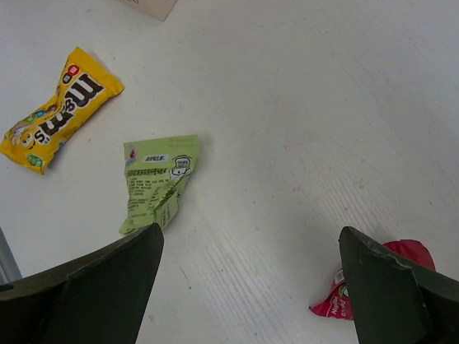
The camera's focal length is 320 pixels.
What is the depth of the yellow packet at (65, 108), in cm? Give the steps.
True size ≈ 12.6 cm
Edges: (20, 164), (101, 66)
Size in the image = √((101 - 20)² + (164 - 66)²) = 127 px
Distance from the camera = focal length · true size / size in the image = 320 · 12.6 / 127 = 31.7 cm
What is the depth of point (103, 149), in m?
0.326
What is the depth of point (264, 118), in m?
0.299
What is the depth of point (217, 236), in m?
0.296
